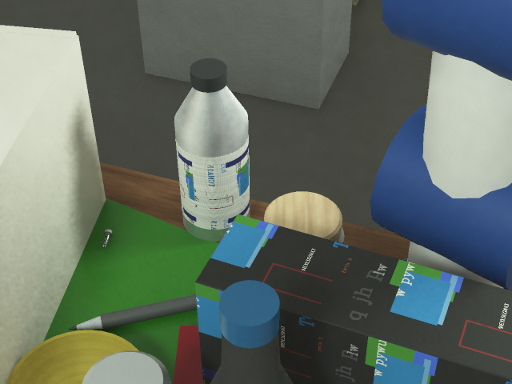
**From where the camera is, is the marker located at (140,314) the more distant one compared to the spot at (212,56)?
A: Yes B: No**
B

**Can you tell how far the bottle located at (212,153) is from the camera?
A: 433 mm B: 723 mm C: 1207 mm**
B

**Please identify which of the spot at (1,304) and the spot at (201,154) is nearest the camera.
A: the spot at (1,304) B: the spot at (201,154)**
A

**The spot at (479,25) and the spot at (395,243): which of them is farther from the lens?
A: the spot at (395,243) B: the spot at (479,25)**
A

